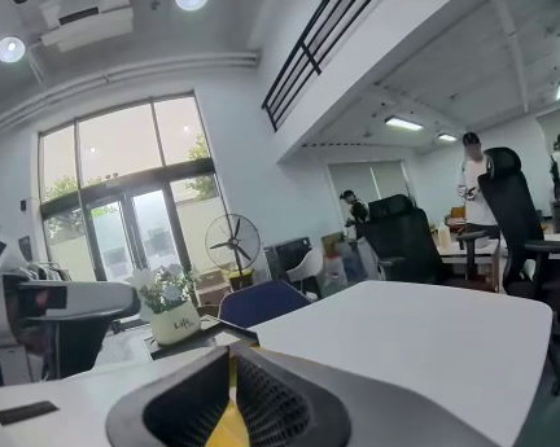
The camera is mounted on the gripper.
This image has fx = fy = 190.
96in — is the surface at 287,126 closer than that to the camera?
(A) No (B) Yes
A
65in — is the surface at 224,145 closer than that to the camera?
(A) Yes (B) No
B
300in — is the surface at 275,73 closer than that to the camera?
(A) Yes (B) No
A
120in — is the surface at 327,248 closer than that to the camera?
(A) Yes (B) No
B
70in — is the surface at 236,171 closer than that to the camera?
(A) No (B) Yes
A
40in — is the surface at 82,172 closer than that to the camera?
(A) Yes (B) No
B
